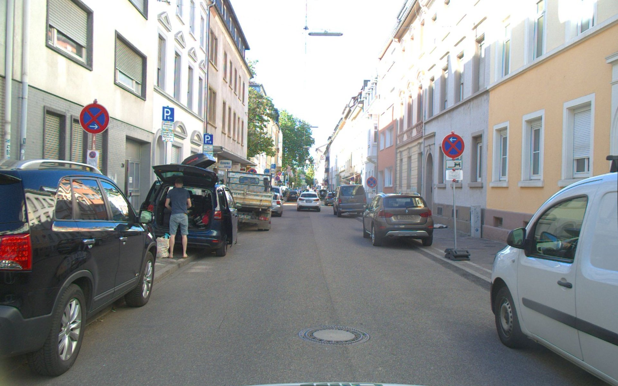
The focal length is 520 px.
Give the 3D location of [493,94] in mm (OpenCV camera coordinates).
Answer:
(5983, -3043, 17311)

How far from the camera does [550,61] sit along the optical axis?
1337 centimetres

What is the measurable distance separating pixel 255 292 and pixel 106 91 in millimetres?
9466

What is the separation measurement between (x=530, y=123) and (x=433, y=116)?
34.2ft

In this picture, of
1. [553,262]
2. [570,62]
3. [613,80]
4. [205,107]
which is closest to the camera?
[553,262]

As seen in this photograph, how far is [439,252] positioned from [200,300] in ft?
26.2

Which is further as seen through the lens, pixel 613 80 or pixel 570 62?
pixel 570 62

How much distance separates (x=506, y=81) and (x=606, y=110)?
562 centimetres

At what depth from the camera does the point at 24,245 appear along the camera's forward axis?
146 inches

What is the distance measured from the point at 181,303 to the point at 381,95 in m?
36.6

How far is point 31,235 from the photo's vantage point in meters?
3.73

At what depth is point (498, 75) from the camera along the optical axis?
55.9 feet

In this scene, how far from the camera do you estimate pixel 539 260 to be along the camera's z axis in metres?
4.85

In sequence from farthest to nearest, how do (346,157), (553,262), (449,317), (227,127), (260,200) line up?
1. (346,157)
2. (227,127)
3. (260,200)
4. (449,317)
5. (553,262)

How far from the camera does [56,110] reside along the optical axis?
11833 millimetres

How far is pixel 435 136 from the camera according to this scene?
81.5 feet

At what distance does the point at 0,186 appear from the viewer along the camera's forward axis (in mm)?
3713

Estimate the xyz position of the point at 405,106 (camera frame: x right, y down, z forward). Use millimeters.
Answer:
(5717, -4965, 32551)

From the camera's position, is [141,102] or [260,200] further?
[260,200]

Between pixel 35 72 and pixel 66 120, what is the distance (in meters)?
1.75

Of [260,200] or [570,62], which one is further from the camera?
[260,200]

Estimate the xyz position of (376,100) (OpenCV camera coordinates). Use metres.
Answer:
(5.20, -7.13, 43.35)

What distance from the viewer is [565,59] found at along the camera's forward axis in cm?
1258
